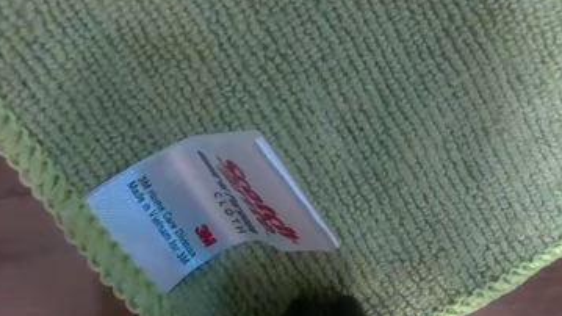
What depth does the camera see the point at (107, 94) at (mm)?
It's roughly 82 millimeters from the lens.
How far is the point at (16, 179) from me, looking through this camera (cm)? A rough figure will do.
It's roughly 9 centimeters from the lens.
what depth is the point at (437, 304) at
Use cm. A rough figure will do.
Looks like 9 centimeters.
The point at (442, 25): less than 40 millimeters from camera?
no
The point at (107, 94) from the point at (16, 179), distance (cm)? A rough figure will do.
I get 2 centimeters.
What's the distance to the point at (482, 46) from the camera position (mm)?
Around 84 millimeters.
